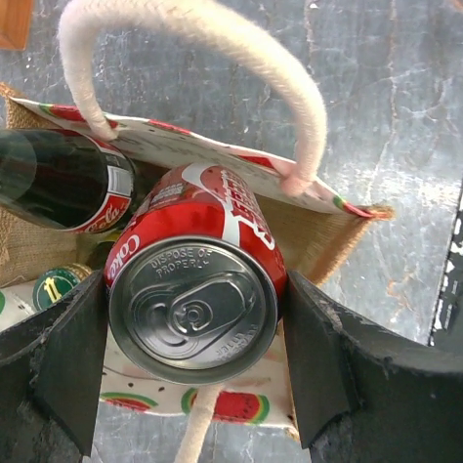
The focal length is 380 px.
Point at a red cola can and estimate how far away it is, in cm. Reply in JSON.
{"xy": [195, 272], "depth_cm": 11.7}
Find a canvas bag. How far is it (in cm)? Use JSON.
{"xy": [33, 253], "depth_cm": 26.5}
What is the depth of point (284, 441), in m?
0.335
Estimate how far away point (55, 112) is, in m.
0.206
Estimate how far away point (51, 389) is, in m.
0.082
